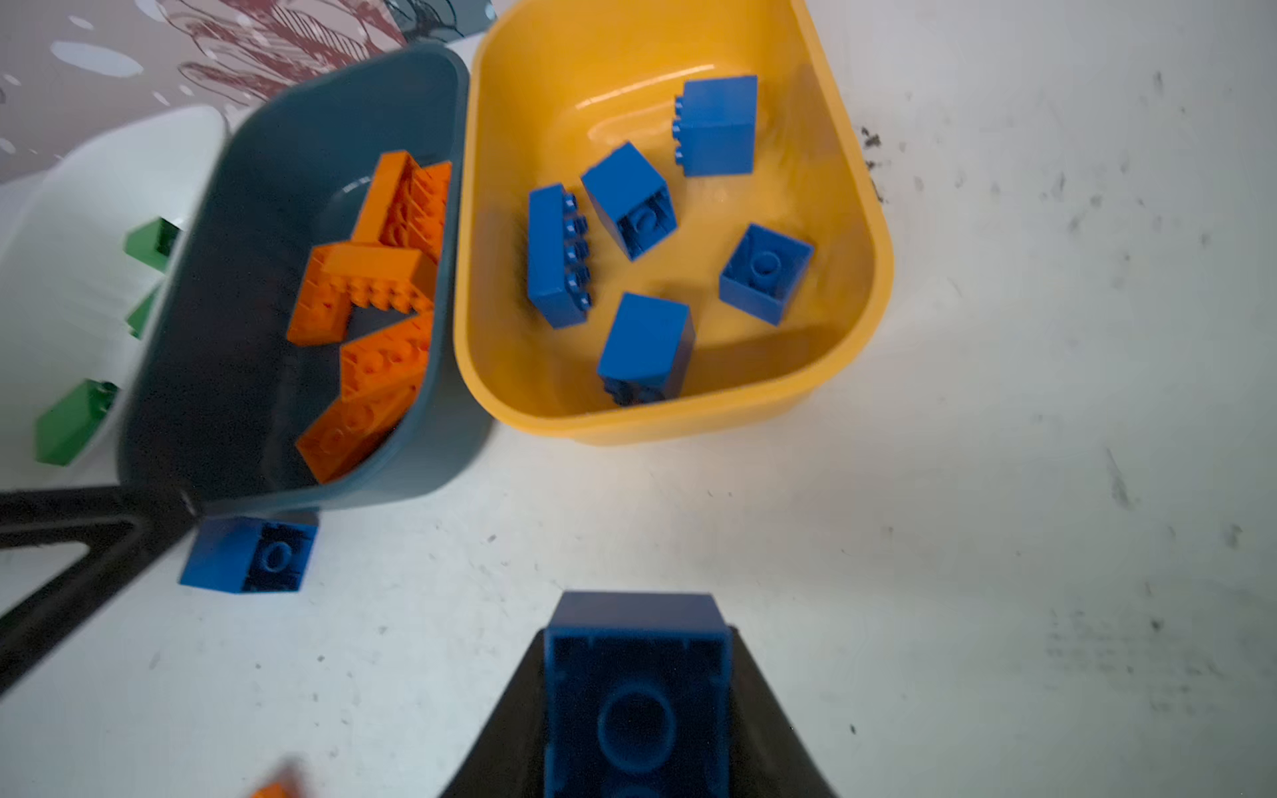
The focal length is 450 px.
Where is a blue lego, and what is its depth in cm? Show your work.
Position in the image: (636, 650)
Opposite edges: (547, 694), (727, 694)
Span in the image = 727 - 547 = 180 px
Physical span: about 3.0 cm
Distance = focal length * physical span / span in the image = 450 * 3.0 / 180 = 7.5 cm
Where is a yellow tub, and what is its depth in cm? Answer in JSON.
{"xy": [582, 68], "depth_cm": 27.5}
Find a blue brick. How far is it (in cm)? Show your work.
Position in the image: (769, 261)
Opposite edges: (745, 310), (781, 234)
Span in the image = sqrt((781 - 745)^2 + (310 - 234)^2) = 84 px
Physical span: about 3.7 cm
Distance = focal length * physical span / span in the image = 450 * 3.7 / 84 = 19.8 cm
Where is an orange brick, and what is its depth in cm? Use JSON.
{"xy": [321, 311], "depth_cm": 28.0}
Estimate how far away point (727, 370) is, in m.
0.215
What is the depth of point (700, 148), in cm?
24.0
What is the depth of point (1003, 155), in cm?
22.3
